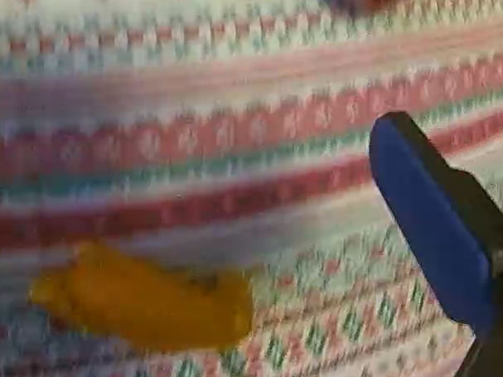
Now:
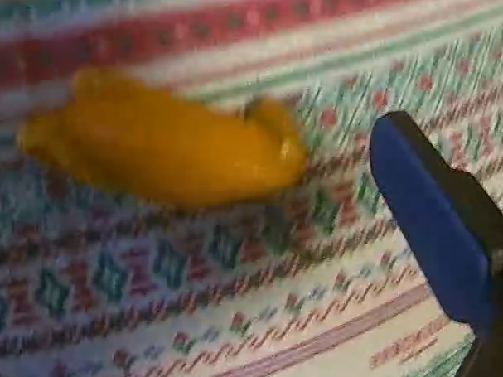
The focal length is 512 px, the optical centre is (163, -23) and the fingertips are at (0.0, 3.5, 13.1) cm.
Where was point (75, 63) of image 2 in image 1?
[79, 235]
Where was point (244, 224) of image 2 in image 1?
[205, 361]
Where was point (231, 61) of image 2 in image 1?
[206, 238]
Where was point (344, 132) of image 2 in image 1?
[298, 293]
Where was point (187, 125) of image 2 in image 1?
[165, 287]
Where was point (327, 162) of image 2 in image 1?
[281, 316]
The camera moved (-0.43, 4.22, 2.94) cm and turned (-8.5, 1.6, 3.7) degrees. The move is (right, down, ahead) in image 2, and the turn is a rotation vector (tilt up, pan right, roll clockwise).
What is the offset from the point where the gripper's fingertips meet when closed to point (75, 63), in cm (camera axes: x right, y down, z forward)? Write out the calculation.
Same point in image 1: (79, 235)
Lens distortion: too large to triangulate
Estimated depth ≈ 13.9 cm
Right of the camera = (x - centre x) * depth / focal length = (75 - 163) * 13.9 / 512 = -2.4 cm
Down from the camera = (y - centre y) * depth / focal length = (63 - (-23)) * 13.9 / 512 = 2.3 cm
From the fingertips = (right, down, depth) - fingertips = (-2.4, 2.3, 13.9) - (0.0, 3.5, 13.1) = (-2.4, -1.2, 0.8) cm
Between the fingers? maybe
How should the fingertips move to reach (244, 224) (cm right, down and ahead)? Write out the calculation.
Same point in image 1: (205, 361)
Lens distortion: too large to triangulate
Estimated depth ≈ 13.8 cm
Right of the camera ≈ 2.4 cm
Down from the camera ≈ 7.4 cm
From the fingertips = (right, down, depth) - fingertips = (2.4, 7.4, 13.8) - (0.0, 3.5, 13.1) = (2.4, 3.9, 0.7) cm
Between the fingers? no
